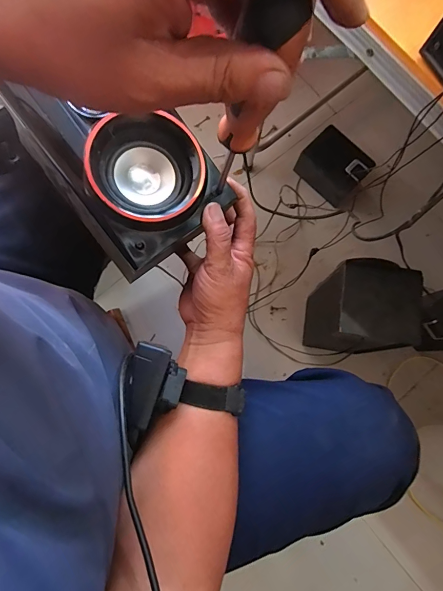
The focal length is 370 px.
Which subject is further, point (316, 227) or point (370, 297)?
point (316, 227)

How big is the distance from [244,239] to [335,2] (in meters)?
0.236

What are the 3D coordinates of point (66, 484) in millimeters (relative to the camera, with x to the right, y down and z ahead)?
(-86, 105, 209)

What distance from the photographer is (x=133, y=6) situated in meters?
0.120

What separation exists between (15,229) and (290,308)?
1.943 feet

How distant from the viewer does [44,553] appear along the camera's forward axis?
0.173 m

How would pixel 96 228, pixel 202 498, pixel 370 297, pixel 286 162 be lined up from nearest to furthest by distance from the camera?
pixel 202 498
pixel 96 228
pixel 370 297
pixel 286 162

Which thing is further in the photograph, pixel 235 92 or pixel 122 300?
pixel 122 300

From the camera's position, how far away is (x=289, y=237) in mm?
850

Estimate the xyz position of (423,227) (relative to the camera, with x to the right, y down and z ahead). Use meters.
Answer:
(0.478, -0.162, 0.863)

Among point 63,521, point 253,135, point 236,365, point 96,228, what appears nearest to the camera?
point 63,521

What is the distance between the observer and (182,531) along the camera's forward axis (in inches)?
11.12

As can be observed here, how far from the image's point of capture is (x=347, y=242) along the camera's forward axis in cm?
83.9

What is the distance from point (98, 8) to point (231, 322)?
0.850 feet

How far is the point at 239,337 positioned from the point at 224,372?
0.119ft

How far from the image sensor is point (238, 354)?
34.5 cm

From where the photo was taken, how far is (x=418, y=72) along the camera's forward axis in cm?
33.9

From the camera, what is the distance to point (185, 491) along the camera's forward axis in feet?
0.976

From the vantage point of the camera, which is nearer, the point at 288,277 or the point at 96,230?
the point at 96,230

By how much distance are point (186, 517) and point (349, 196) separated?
2.381 ft

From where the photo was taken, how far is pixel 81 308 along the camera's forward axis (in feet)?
1.152

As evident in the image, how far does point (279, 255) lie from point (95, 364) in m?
0.636

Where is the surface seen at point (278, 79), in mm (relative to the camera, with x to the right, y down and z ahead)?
(24, -90, 149)
